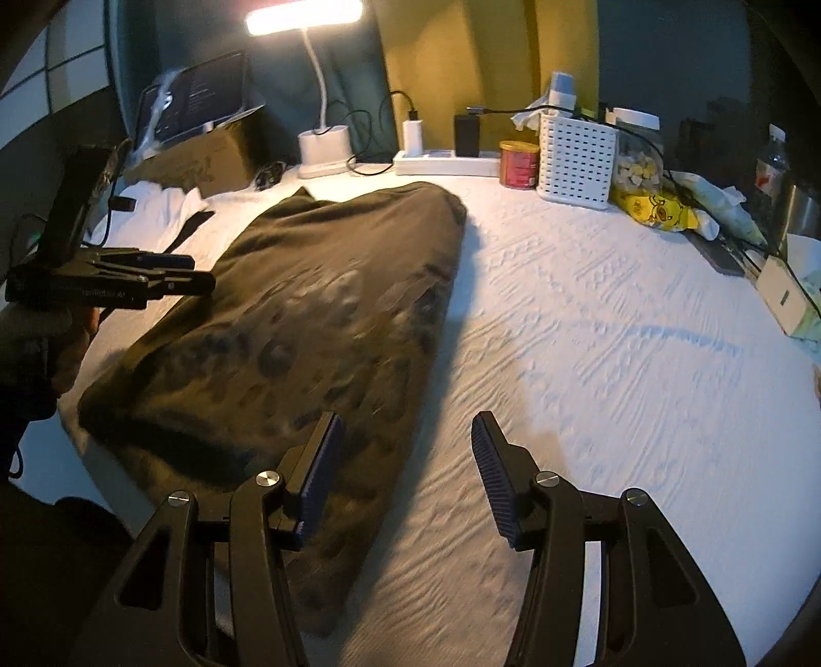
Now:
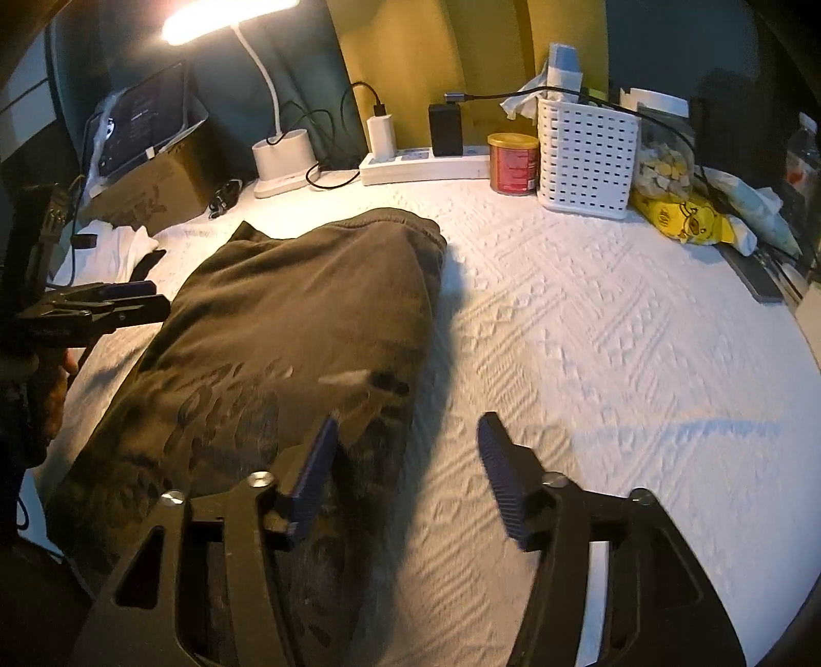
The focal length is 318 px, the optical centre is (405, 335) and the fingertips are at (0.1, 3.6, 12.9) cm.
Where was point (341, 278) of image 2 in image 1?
[390, 228]
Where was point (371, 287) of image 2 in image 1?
[414, 234]
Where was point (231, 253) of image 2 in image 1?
[293, 205]
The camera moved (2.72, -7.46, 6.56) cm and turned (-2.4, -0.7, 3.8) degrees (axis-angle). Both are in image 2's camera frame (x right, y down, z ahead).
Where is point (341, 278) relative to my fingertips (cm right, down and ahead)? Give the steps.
Same point in image 1: (390, 228)
Lens distortion: too large to triangulate
Depth by eye ≈ 19.3 cm
Right of the camera = (x - centre x) × depth / focal length = (341 - 405) × 19.3 / 318 = -3.9 cm
Down from the camera = (y - centre y) × depth / focal length = (278 - 335) × 19.3 / 318 = -3.5 cm
Offset = (right, down, depth) - fingertips = (-3.9, -3.5, 19.3) - (0.1, 3.6, 12.9) = (-4.0, -7.1, 6.4) cm
Between the fingers? no
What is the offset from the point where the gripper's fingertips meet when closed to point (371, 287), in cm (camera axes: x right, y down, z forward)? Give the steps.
Same point in image 1: (414, 234)
Lens distortion: too large to triangulate
Depth by eye ≈ 17.7 cm
Right of the camera = (x - centre x) × depth / focal length = (371 - 405) × 17.7 / 318 = -1.9 cm
Down from the camera = (y - centre y) × depth / focal length = (287 - 335) × 17.7 / 318 = -2.7 cm
Offset = (right, down, depth) - fingertips = (-1.9, -2.7, 17.7) - (0.1, 3.6, 12.9) = (-2.0, -6.3, 4.8) cm
Between the fingers? no
